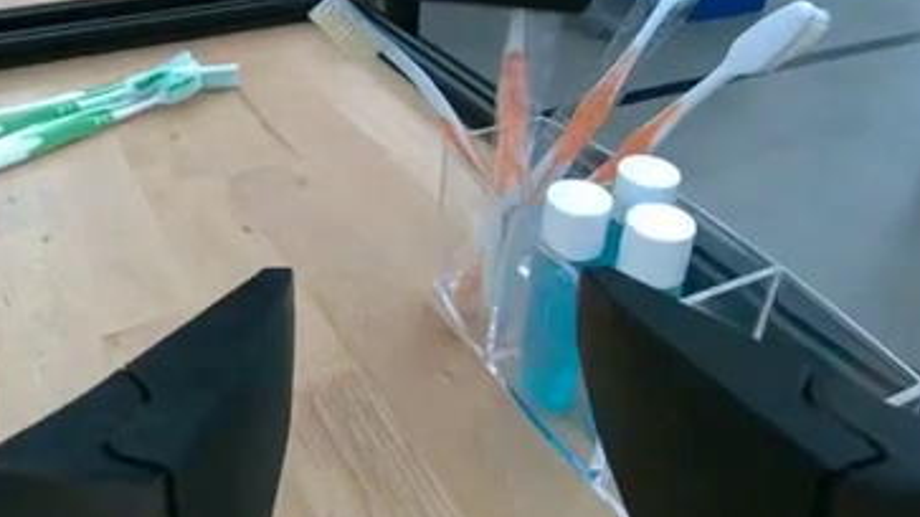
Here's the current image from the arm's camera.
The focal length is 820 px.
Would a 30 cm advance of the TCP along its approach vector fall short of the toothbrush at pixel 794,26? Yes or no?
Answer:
no
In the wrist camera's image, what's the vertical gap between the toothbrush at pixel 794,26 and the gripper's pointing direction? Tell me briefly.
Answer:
0.4 cm up in the wrist view.
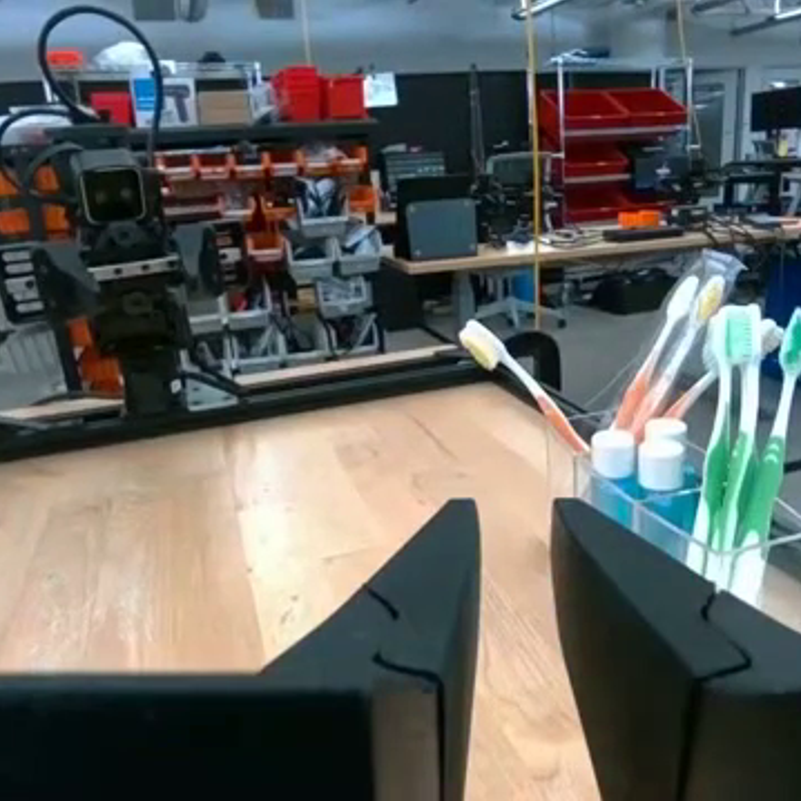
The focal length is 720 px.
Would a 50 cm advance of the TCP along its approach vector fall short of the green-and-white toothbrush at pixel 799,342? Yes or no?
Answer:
no
